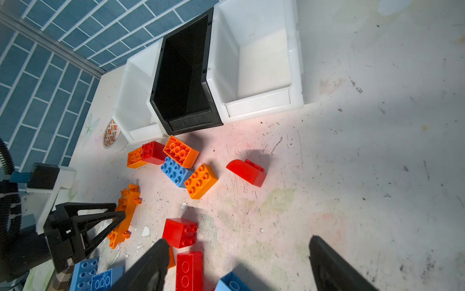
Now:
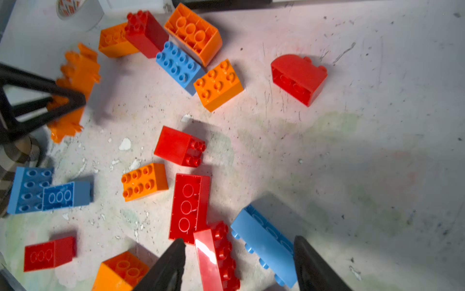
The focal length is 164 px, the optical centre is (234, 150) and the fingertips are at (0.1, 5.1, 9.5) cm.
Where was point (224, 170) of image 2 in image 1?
[211, 244]
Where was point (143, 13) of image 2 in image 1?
[151, 143]
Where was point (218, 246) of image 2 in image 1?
out of view
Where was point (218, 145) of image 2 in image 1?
[206, 224]
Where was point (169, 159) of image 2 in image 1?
[170, 244]
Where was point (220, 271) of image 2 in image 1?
out of view
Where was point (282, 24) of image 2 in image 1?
[236, 130]
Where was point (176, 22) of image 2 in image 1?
[170, 146]
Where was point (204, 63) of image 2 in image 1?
[188, 167]
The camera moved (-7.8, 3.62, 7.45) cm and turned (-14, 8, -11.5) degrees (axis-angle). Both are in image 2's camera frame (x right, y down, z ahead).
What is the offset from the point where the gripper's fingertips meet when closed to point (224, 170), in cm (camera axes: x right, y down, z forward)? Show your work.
In image 1: (211, 244)
Lens distortion: small
With the camera's turn undone = (211, 244) rotated by (14, -8, 11.5) degrees = (177, 191)
Shift in x = 177 - 224 = -47 px
Pixels from centre = 177 - 234 = -57 px
Depth = (focal length * move right - pixels from centre * move ahead) / shift = (164 * (-7.8) - (-57) * 7.45) / (-47) = (-1279.2 - (-424.65)) / (-47) = -854.55 / (-47) = 18.2 cm
Right of the camera = (x - centre x) * depth / focal length = (224 - 234) * 18.2 / 164 = -1.1 cm
Down from the camera = (y - centre y) * depth / focal length = (170 - 150) * 18.2 / 164 = 2.2 cm
Offset = (right, down, depth) - fingertips = (-1.1, 2.2, 18.2) - (0.1, 5.1, 9.5) = (-1.2, -2.9, 8.7) cm
Between the fingers? no
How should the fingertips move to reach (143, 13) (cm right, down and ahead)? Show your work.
In image 1: (151, 143)
Lens distortion: small, but non-square pixels can throw off triangulation
Estimated depth: about 20.0 cm
Right of the camera: about -11.2 cm
Down from the camera: about -15.7 cm
Offset = (right, down, depth) - fingertips = (-11.2, -15.7, 20.0) - (0.1, 5.1, 9.5) = (-11.3, -20.8, 10.5) cm
Between the fingers? no
